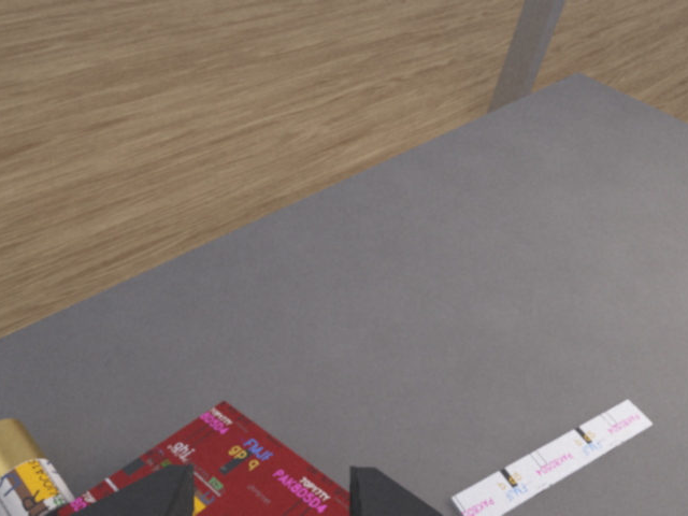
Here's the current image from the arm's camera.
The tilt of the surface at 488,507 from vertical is 90°.
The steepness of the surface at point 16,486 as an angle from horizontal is 10°.
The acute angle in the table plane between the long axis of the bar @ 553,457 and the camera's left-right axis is 31°.
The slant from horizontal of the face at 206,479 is 18°.
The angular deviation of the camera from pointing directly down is 48°.
